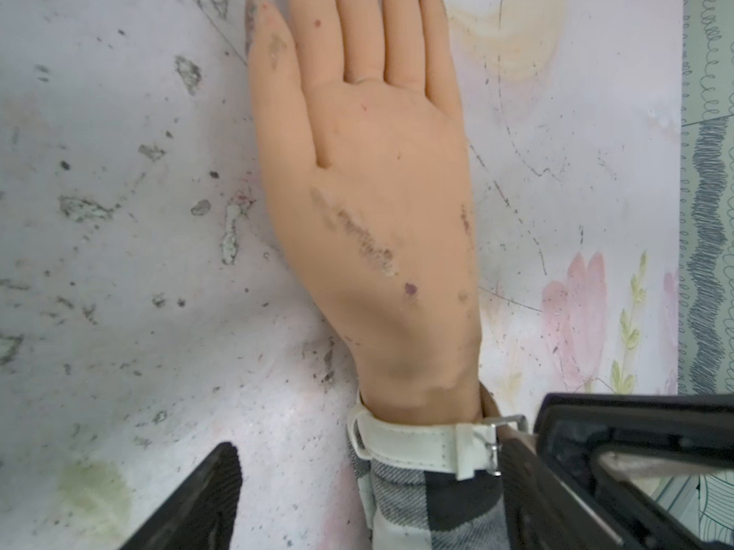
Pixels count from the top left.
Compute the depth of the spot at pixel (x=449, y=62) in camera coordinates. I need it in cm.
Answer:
14.0 cm
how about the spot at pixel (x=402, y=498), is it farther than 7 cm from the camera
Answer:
Yes
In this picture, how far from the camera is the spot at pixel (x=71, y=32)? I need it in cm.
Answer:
9.4 cm
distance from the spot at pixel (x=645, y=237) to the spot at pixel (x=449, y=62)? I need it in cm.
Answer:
31.4 cm
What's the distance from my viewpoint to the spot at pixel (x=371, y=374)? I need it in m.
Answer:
0.130 m
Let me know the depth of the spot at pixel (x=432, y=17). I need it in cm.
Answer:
13.8 cm
